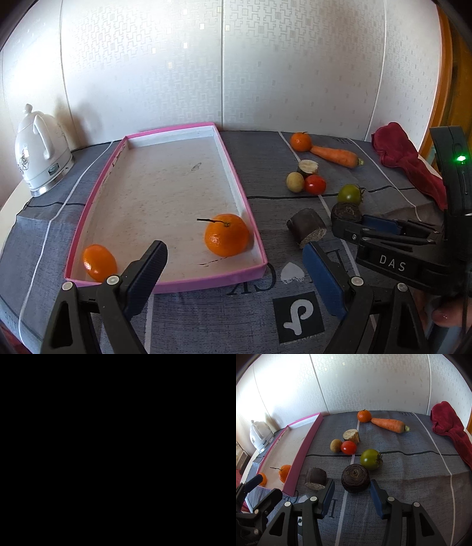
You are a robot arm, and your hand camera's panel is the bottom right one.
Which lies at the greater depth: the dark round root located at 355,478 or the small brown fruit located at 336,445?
The small brown fruit lies farther out.
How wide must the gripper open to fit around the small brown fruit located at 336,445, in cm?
Somewhere near 2.2 cm.
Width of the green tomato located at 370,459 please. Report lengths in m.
Just about 0.032 m.
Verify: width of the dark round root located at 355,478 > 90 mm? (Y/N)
N
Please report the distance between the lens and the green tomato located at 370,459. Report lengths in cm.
12.5 cm or so.
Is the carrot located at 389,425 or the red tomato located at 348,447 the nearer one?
Looks like the red tomato.
